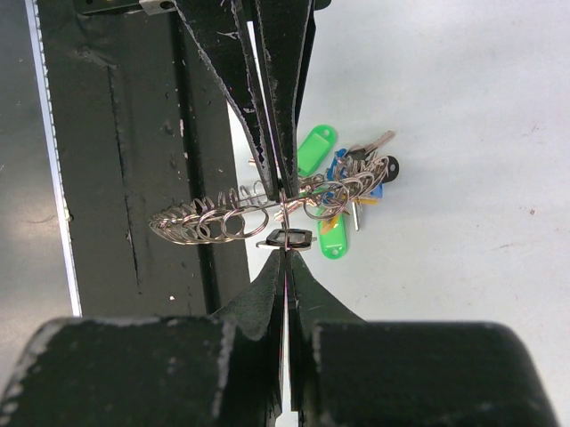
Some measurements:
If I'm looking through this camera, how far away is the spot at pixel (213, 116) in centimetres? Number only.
31.2
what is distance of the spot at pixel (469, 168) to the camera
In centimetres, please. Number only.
29.4
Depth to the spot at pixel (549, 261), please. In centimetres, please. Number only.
29.3
